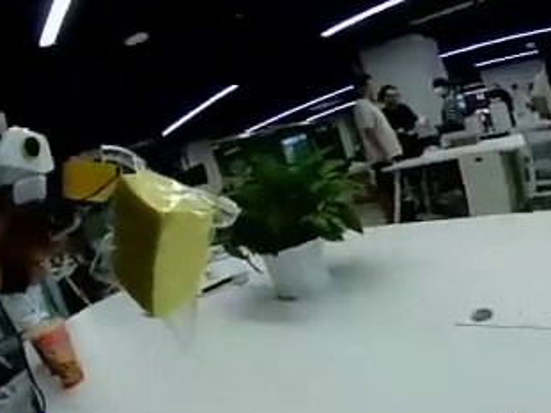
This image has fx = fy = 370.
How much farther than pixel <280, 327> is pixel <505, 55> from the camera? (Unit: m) 3.98 metres
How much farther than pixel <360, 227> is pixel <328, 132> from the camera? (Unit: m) 4.48 metres
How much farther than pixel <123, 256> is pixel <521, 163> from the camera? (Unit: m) 2.52 metres
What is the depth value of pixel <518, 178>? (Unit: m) 2.73 metres
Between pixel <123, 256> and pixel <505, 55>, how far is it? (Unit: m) 6.29 metres
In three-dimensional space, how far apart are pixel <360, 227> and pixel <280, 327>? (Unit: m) 0.32 metres
